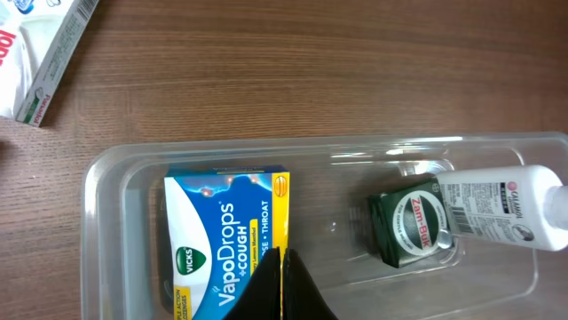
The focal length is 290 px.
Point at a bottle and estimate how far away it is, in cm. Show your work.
Position in the image: (506, 203)
Opposite edges: (502, 168), (502, 243)
Size in the image = 243 - 168 = 75 px
True size ~ 6.0 cm
Distance from the camera = focal length * true size / size in the image = 290 * 6.0 / 75 = 23.2 cm
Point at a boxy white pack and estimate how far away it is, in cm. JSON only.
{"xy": [42, 23], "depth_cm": 19.4}
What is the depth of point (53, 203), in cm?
20.8
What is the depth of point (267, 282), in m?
0.07
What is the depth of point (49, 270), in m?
0.20
